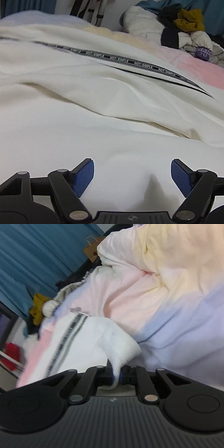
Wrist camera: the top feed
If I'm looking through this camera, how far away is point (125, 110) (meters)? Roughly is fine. Looking through the camera, point (125, 110) is about 0.27 meters away.
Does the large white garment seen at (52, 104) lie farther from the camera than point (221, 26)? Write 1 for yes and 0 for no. 0
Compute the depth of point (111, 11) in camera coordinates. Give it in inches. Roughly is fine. The estimated depth of point (111, 11) from the camera is 62 inches.
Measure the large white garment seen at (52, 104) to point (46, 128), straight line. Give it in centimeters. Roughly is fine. The straight-line distance between the large white garment seen at (52, 104) and point (46, 128) is 5 centimeters.
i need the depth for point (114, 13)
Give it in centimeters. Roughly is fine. Point (114, 13) has a depth from the camera of 158 centimeters.
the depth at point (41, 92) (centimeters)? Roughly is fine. Measured from the camera, point (41, 92) is 25 centimeters away.
